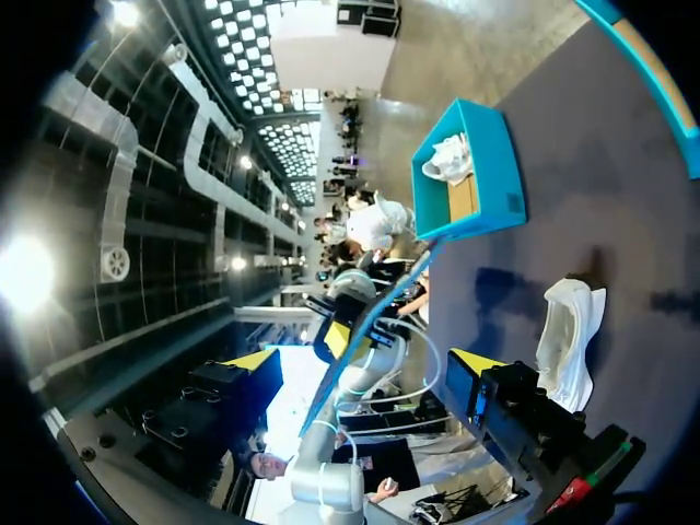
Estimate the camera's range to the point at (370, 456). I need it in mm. The depth is 965 millimetres.
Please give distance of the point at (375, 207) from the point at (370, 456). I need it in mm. Roughly 2099 millimetres.
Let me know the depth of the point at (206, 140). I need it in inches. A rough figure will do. Close to 160 inches.
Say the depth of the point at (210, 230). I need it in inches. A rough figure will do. It's roughly 198 inches from the lens.
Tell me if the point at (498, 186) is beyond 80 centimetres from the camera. no
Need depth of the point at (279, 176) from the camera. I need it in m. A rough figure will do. The depth is 7.32 metres.
